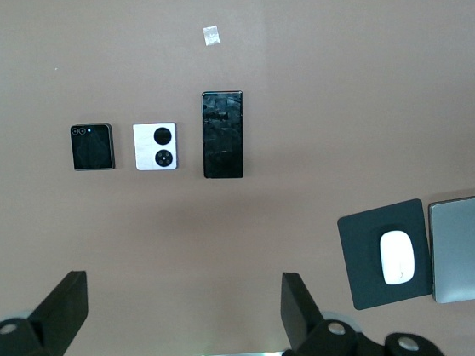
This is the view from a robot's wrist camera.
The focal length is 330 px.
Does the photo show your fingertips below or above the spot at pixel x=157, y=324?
Above.
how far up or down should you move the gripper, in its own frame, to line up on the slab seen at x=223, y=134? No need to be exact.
Up by 6 cm.
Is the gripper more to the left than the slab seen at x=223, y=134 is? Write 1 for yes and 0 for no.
1
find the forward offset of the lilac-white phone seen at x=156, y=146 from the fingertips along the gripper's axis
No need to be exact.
44 cm.
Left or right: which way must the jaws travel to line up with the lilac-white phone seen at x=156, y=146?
Left.
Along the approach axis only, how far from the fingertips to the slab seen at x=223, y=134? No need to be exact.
43 cm.
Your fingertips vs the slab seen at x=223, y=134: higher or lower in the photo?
Lower.
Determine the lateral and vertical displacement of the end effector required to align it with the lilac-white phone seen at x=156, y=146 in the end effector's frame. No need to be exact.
Left by 8 cm and up by 4 cm.
